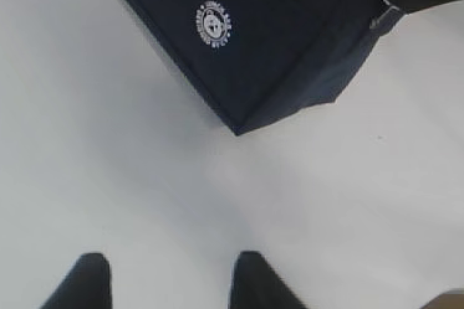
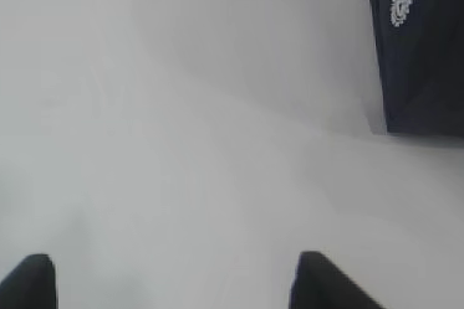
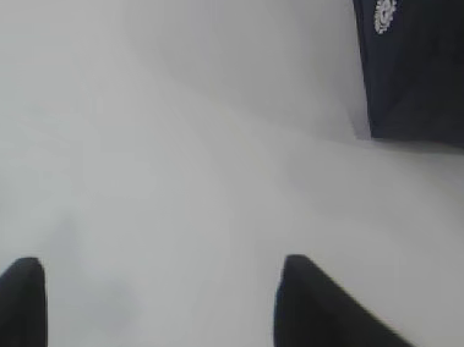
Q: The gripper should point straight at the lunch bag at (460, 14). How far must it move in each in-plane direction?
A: 172 millimeters right, 16 millimeters up
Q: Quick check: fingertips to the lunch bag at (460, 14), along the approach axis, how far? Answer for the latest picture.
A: 245 millimeters
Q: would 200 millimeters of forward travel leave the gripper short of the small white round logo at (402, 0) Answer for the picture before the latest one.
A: yes
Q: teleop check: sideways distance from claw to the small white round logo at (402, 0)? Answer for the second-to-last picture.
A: 166 millimeters right
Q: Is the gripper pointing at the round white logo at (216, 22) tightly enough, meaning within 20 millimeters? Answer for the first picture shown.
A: no
